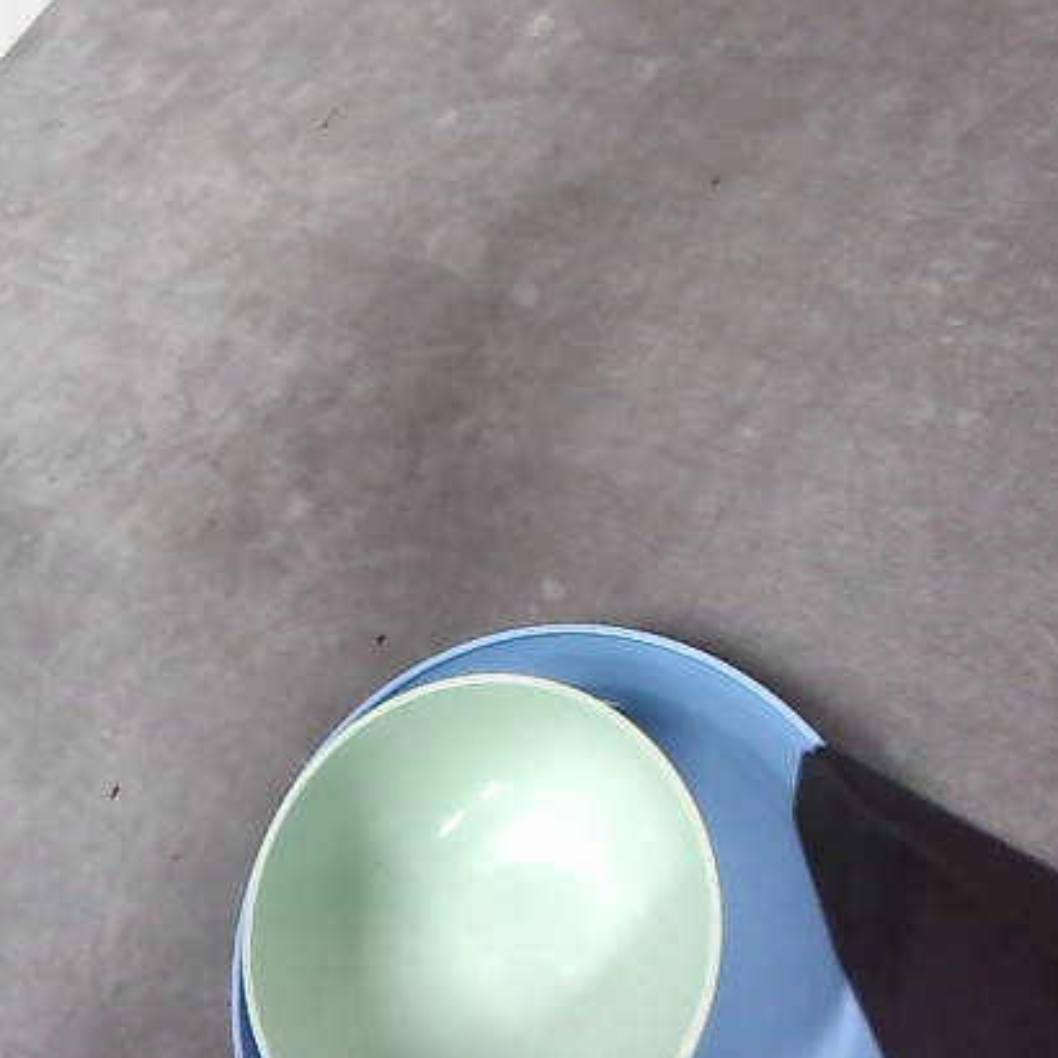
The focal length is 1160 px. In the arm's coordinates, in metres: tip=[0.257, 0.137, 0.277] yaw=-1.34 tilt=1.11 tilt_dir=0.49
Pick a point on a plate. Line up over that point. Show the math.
Plate: at (762, 744)
Where the gripper would land: below the picture
Error right in the picture: about 0.016 m
Error up in the picture: about 0.109 m
Picture right, in the arm's axes = (cos(yaw), sin(yaw)) = (cos(-1.34), sin(-1.34)) = (0.229, -0.973)
Picture up, in the arm's axes = (-sin(yaw), cos(yaw)) = (0.973, 0.229)
Move = error right * picture right + error up * picture up = 0.016 * (0.229, -0.973) + 0.109 * (0.973, 0.229) = (0.110, 0.009) m
Goal = tip + move = (0.257, 0.137) + (0.110, 0.009) = (0.367, 0.146) m
Distance to move = sqrt(0.110^2 + 0.009^2) = 0.110 m
Lined up before moving (within 0.02 m)? 0.110 >= 0.02, so no
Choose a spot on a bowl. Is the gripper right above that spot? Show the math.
Bowl: at (483, 912)
Where the gripper would land: below the picture
Error right in the picture: about -0.079 m
Error up in the picture: about 0.078 m
Picture right, in the arm's axes = (cos(yaw), sin(yaw)) = (cos(-1.34), sin(-1.34)) = (0.229, -0.973)
Picture up, in the arm's axes = (-sin(yaw), cos(yaw)) = (0.973, 0.229)
Move = error right * picture right + error up * picture up = -0.079 * (0.229, -0.973) + 0.078 * (0.973, 0.229) = (0.058, 0.095) m
Goal = tip + move = (0.257, 0.137) + (0.058, 0.095) = (0.315, 0.232) m
Distance to move = sqrt(0.058^2 + 0.095^2) = 0.111 m
Lined up (within 0.02 m)? 0.111 >= 0.02, so no
